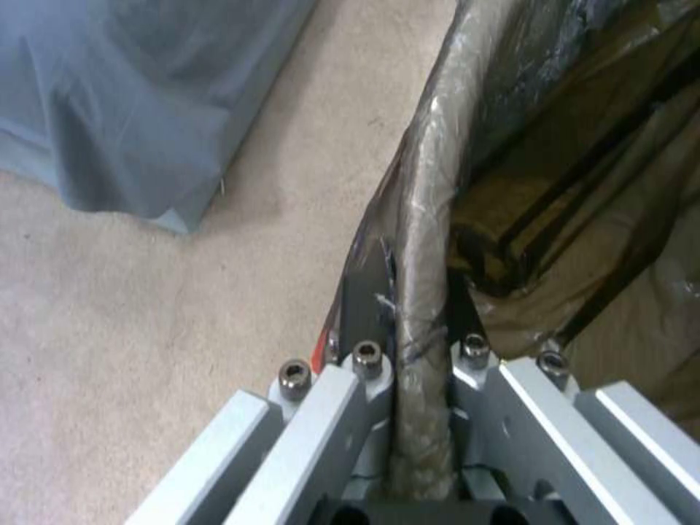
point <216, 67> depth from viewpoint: 47.2 cm
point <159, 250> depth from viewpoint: 58.0 cm
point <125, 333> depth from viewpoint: 52.6 cm
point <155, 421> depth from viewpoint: 46.6 cm
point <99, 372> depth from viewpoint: 50.3 cm
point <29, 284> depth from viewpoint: 58.2 cm
